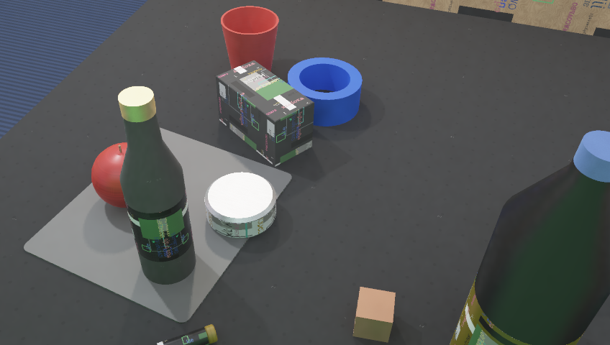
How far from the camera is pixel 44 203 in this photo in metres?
0.724

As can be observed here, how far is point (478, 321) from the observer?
0.456 metres

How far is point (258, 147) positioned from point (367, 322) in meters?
0.312

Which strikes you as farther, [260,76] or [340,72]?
[340,72]

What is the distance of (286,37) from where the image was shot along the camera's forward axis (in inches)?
40.79

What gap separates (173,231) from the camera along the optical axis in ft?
1.929

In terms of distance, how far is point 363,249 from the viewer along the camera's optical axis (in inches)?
27.10

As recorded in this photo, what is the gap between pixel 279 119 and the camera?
0.738 m

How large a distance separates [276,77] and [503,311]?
0.483 m

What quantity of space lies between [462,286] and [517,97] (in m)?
0.401

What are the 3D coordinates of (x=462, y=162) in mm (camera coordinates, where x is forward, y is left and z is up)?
(808, -218, 14)

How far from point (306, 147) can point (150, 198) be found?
30.9 cm

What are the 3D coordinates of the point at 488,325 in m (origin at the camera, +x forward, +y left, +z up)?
(0.446, -0.140, -0.117)

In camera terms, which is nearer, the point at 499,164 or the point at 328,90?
the point at 499,164

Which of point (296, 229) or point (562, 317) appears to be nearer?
point (562, 317)

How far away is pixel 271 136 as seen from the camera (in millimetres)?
758

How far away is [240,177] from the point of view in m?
0.717
